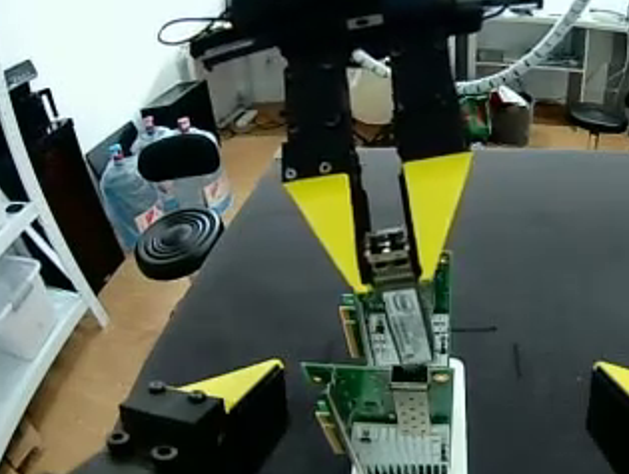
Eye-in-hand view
Q1. What's the length of the vector from pixel (404, 27) to pixel (138, 329) (millimeters)? Return JSON.
A1. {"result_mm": 1671}

Q2. How much distance separates the camera from pixel (404, 27) (millimeters)? Return JSON.
A2. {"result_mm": 135}

Q3. Between pixel (148, 275) and pixel (612, 139), how far is it (millimeters)? Return JSON.
A3. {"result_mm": 2602}

Q4. Estimate how far from the lens pixel (268, 41) is. In millimeters, please. Return JSON.
A4. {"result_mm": 150}

Q5. Relative to the camera, is pixel (430, 379) nearer than pixel (138, 329)? Return JSON.
A5. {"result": true}

Q6. How far away does pixel (612, 139) sit from the point where this was shot (millimeters)? Return JSON.
A6. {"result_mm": 2085}

Q7. Looking at this photo, what's the depth of pixel (372, 247) (millimeters)? Return JSON.
A7. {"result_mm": 127}

